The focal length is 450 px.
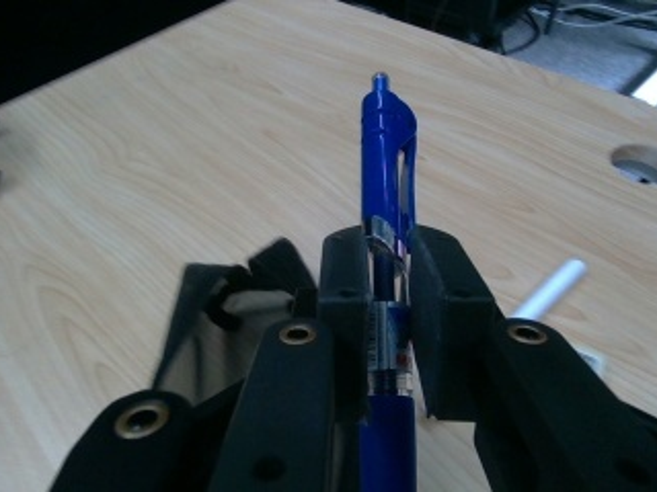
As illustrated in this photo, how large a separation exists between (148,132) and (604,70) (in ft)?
5.16

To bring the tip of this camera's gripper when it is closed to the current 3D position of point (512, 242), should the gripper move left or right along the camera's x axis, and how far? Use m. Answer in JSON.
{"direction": "right", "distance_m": 0.118}

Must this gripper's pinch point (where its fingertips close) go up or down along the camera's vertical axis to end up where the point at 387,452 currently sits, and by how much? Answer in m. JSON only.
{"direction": "down", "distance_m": 0.035}

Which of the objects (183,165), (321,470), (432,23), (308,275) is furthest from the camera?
(432,23)

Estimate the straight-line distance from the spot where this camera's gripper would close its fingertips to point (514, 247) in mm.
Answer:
231

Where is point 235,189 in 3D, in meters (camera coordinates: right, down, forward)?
(-0.077, -0.047, 0.374)

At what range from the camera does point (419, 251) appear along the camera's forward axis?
0.307ft

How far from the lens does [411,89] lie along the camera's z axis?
44.6 centimetres

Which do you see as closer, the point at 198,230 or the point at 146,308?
the point at 146,308

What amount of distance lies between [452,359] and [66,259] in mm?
346

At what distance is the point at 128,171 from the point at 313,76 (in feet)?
0.69

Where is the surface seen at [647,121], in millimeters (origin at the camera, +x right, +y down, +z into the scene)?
(282, -110, 382)

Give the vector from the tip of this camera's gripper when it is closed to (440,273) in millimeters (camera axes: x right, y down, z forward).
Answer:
(8, -1, -31)

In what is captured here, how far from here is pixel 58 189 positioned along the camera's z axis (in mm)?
397

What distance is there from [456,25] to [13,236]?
1.54 meters

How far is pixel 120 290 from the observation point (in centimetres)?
31.9

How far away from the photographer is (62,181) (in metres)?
0.40

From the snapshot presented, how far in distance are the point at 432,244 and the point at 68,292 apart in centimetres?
30.9

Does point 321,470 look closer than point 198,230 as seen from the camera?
Yes

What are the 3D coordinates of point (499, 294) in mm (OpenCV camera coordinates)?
(112, 31, 287)

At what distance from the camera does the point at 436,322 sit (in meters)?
0.08

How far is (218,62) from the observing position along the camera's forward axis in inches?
20.24

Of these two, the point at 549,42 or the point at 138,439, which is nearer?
the point at 138,439

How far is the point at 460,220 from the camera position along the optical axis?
1.086ft

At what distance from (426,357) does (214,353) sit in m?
0.22

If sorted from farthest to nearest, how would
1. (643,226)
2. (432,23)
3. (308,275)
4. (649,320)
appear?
(432,23) → (643,226) → (649,320) → (308,275)

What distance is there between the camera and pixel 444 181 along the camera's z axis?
0.36m
